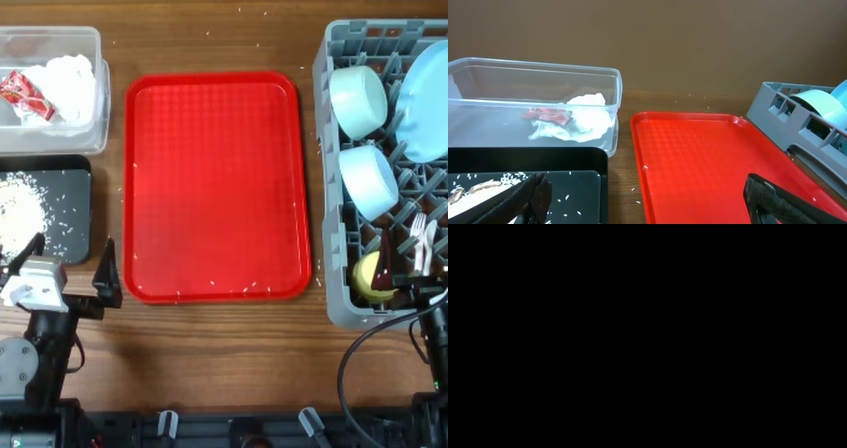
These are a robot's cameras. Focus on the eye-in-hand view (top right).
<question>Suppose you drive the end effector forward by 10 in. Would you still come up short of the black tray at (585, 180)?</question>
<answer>No</answer>
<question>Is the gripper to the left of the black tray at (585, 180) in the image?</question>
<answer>No</answer>
